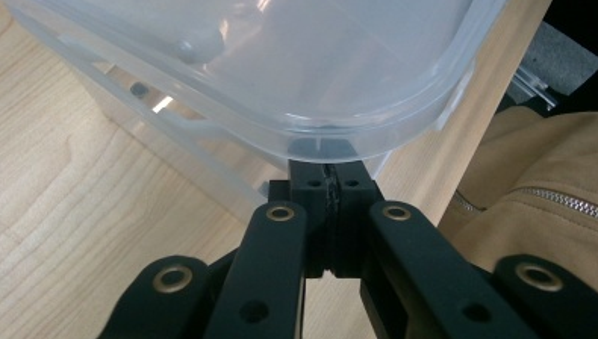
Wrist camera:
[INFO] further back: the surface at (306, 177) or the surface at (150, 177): The surface at (150, 177)
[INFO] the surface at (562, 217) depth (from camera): 0.233 metres
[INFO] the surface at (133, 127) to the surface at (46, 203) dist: 0.072 metres
